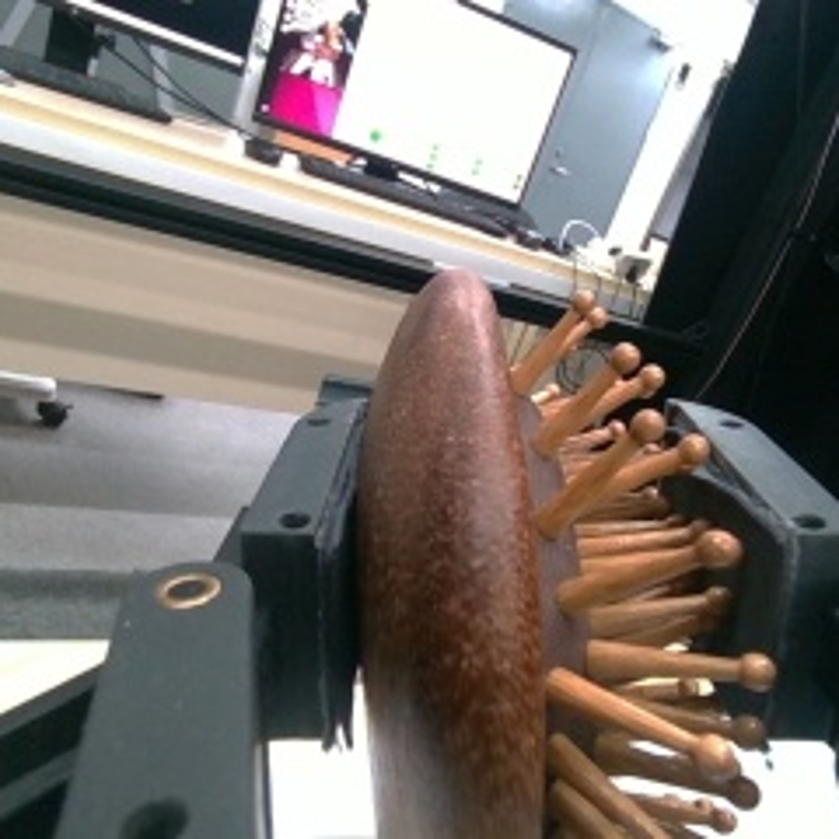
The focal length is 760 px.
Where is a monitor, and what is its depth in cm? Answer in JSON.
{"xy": [417, 82], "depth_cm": 155.0}
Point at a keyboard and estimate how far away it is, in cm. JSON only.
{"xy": [127, 103], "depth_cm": 128.1}
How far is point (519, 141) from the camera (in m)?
1.66
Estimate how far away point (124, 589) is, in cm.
131.1
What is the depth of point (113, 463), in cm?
164.2
